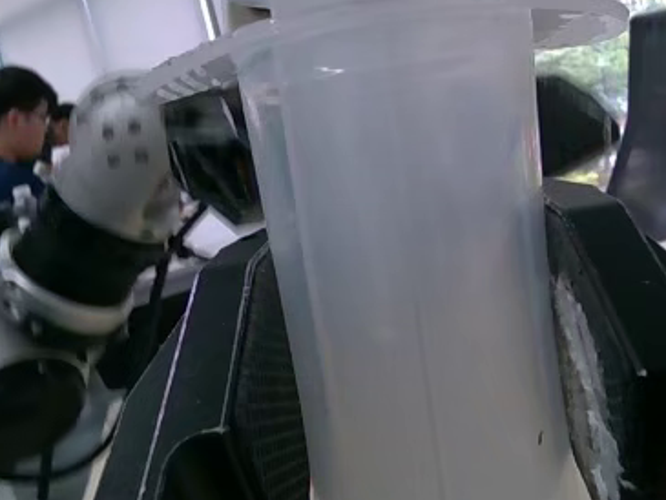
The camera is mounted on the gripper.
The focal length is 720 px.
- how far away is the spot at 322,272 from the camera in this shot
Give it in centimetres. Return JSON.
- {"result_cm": 8.2}
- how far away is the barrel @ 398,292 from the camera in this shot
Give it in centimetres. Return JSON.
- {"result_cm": 8.0}
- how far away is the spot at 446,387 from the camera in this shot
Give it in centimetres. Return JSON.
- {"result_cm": 8.2}
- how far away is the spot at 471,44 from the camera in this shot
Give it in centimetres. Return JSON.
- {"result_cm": 7.5}
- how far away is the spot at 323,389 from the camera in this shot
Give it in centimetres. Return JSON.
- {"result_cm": 8.4}
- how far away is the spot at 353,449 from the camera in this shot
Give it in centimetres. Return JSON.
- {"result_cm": 8.5}
